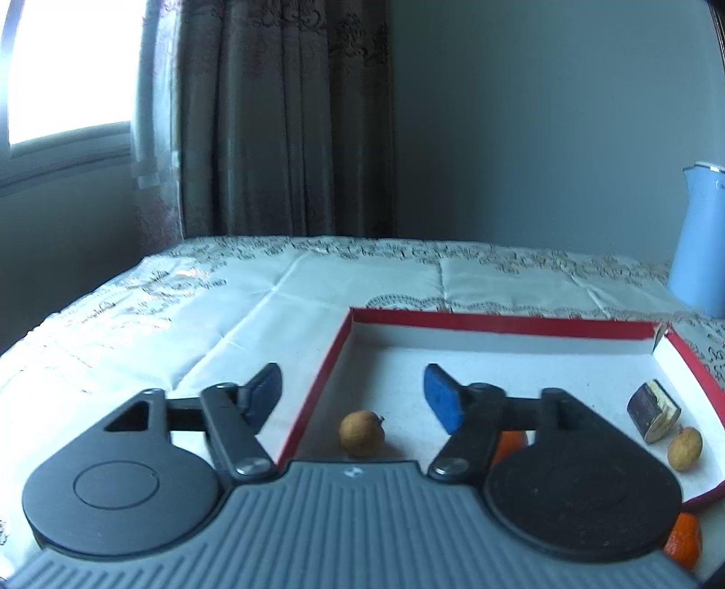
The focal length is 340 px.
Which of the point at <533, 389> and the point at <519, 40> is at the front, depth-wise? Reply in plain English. Comparing the point at <533, 389> and the point at <519, 40>, the smaller distance from the camera belongs to the point at <533, 389>.
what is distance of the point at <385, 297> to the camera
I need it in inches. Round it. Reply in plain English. The distance from the camera to the point at <385, 297> is 15 in.
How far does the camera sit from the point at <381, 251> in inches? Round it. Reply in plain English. From where the picture was taken, the point at <381, 251> is about 21 in away.
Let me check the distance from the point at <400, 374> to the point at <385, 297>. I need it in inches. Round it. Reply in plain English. A string stretched from the point at <400, 374> to the point at <385, 297> would measure 6 in.
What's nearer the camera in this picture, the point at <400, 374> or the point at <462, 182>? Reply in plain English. In the comparison between the point at <400, 374> and the point at <462, 182>, the closer to the camera is the point at <400, 374>.
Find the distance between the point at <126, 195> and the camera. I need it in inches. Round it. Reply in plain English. The range from the camera to the point at <126, 195> is 26 in.
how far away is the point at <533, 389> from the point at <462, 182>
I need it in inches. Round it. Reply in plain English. The actual distance between the point at <462, 182> and the point at <533, 389> is close to 40 in.
